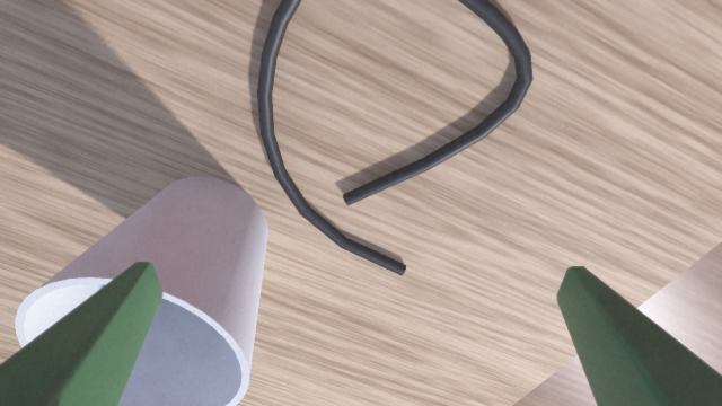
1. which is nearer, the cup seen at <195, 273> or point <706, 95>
The cup seen at <195, 273>
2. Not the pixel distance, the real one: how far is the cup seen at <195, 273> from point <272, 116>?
About 7.7cm
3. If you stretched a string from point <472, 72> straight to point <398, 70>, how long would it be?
About 3.1cm
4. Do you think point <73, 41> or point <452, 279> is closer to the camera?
Point <73, 41>
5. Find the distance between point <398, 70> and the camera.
About 18.5cm
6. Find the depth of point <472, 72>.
About 18.4cm
